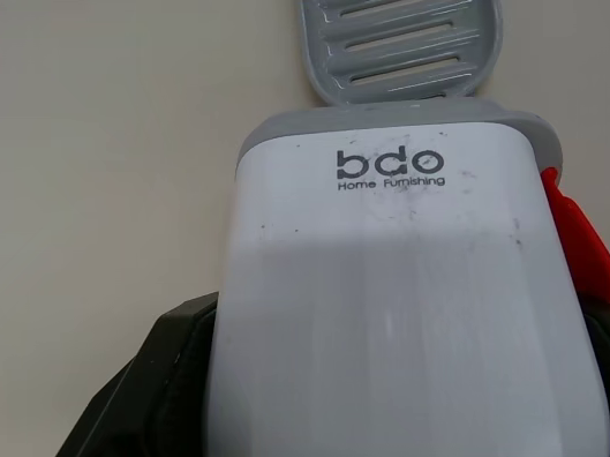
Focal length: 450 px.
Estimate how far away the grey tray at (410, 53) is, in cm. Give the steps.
Actual size ≈ 5.6 cm
Endpoints: (303, 53), (498, 53)
Size in pixels = 498 − 303 = 195 px
Distance from the camera = focal length × actual size ÷ size in pixels = 450 × 5.6 ÷ 195 = 12.9 cm
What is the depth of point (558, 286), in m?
0.069
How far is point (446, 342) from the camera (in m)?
0.064
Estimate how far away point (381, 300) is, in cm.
6.7
